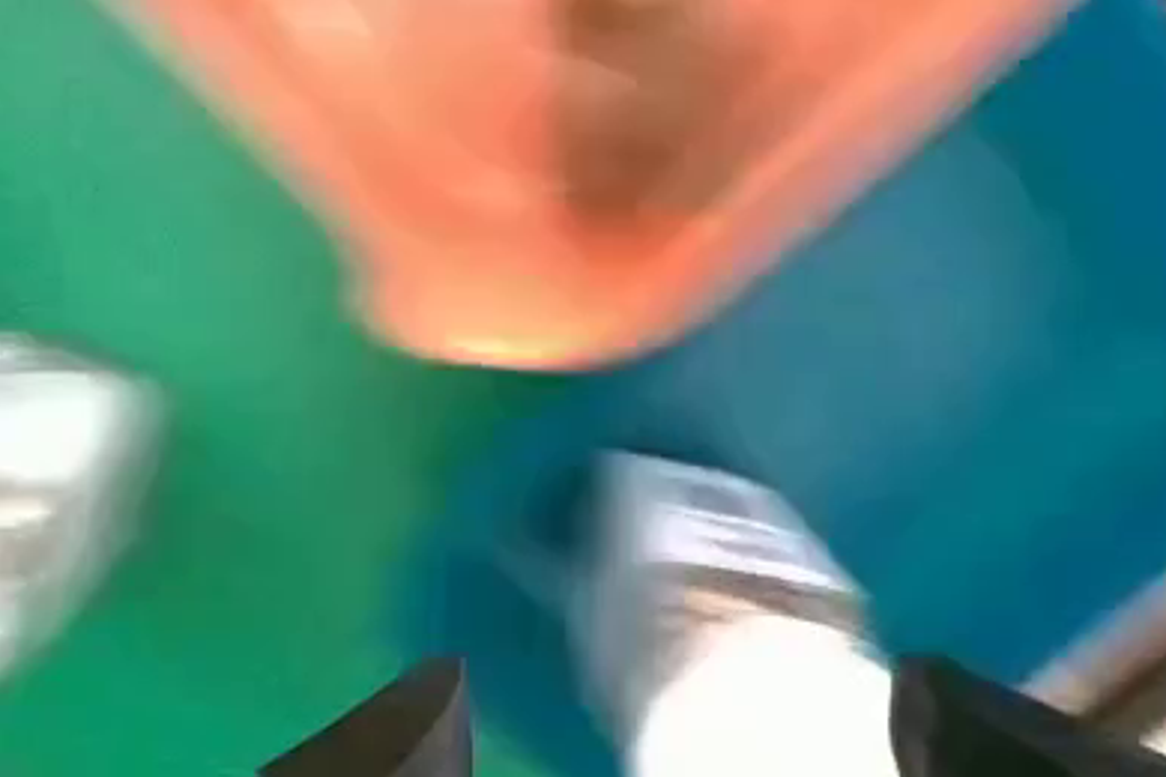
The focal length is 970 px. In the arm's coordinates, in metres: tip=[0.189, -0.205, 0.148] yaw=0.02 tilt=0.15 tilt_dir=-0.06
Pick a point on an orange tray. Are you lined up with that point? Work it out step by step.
Orange tray: at (405, 91)
Going straight down, the gripper lands at: (552, 389)
Error right in the picture ~ -0.033 m
Error up in the picture ~ 0.070 m
Picture right, in the arm's axes = (cos(yaw), sin(yaw)) = (cos(0.02), sin(0.02)) = (1.000, 0.020)
Picture up, in the arm's axes = (-sin(yaw), cos(yaw)) = (-0.020, 1.000)
Move = error right * picture right + error up * picture up = -0.033 * (1.000, 0.020) + 0.070 * (-0.020, 1.000) = (-0.034, 0.069) m
Target = tip + move = (0.189, -0.205) + (-0.034, 0.069) = (0.155, -0.136) m
Length of the move = sqrt((-0.034)**2 + 0.069**2) = 0.077 m
Lined up (within 0.02 m)? 0.077 >= 0.02, so no
